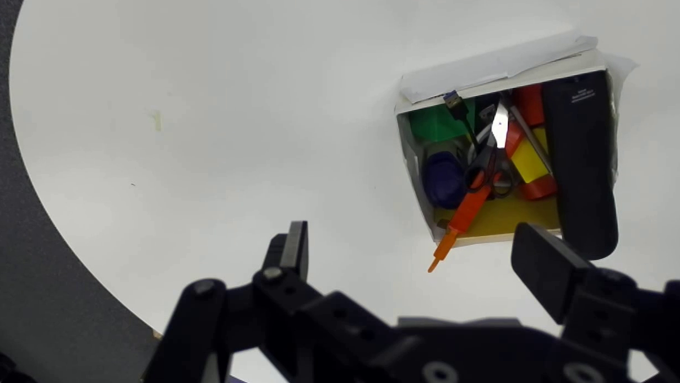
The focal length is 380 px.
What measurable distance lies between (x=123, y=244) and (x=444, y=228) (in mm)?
673

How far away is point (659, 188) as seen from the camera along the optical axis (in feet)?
1.48

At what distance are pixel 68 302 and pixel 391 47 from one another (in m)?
2.69

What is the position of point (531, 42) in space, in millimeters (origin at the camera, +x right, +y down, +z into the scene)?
(196, -153, 388)

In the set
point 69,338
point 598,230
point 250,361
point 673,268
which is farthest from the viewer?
point 69,338

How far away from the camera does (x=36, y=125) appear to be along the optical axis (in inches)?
24.74

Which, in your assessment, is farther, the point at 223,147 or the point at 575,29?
the point at 223,147

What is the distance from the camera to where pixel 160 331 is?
1.01 metres

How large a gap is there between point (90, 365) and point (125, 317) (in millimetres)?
976

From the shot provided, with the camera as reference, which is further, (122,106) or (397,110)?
(122,106)

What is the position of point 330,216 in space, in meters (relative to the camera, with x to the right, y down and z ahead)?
(-0.015, 0.041, 0.607)

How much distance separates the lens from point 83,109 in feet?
1.91

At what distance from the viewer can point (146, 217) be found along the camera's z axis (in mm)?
713

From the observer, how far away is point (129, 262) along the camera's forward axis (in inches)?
32.64

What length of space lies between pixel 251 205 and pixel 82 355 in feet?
9.71

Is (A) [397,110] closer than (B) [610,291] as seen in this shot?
No

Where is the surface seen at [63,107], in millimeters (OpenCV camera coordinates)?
(-438, -133, 589)

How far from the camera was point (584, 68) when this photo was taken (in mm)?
299

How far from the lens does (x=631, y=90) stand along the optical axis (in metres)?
0.39

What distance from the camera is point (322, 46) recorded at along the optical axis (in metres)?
0.44

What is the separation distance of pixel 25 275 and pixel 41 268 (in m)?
0.20

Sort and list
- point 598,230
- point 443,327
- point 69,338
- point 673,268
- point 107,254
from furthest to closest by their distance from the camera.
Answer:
point 69,338 → point 107,254 → point 673,268 → point 598,230 → point 443,327

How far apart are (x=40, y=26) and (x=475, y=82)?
571mm
